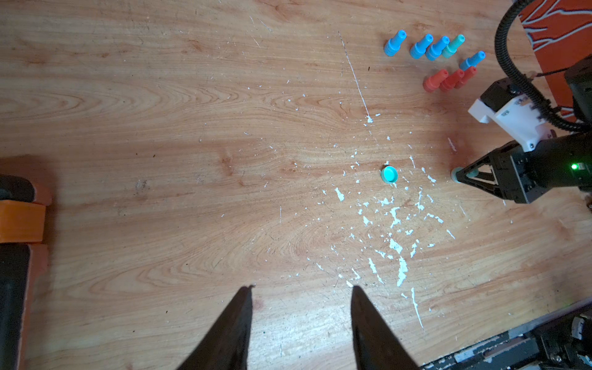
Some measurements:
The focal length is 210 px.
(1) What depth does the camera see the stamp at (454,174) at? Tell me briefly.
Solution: The camera is 36.9 cm from the stamp at (454,174).
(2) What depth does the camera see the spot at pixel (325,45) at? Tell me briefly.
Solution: The camera is 37.4 cm from the spot at pixel (325,45).
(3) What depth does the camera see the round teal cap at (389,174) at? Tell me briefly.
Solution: The camera is 33.8 cm from the round teal cap at (389,174).
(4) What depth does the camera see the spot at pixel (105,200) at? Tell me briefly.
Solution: The camera is 23.9 cm from the spot at pixel (105,200).
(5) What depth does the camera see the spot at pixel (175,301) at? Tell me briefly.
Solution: The camera is 23.2 cm from the spot at pixel (175,301).
